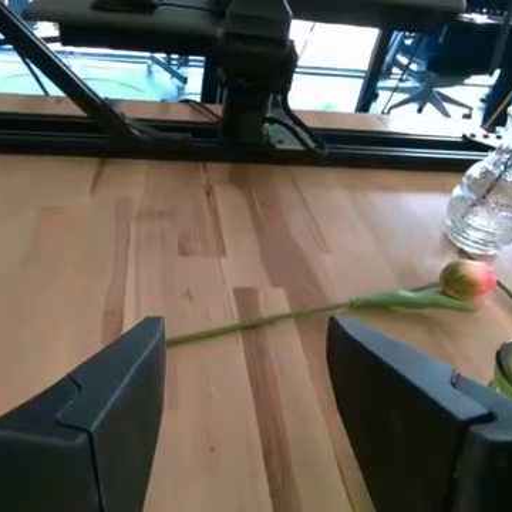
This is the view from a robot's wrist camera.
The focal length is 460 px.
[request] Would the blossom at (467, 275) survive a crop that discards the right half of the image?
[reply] No
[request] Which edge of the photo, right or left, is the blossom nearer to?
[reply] Right
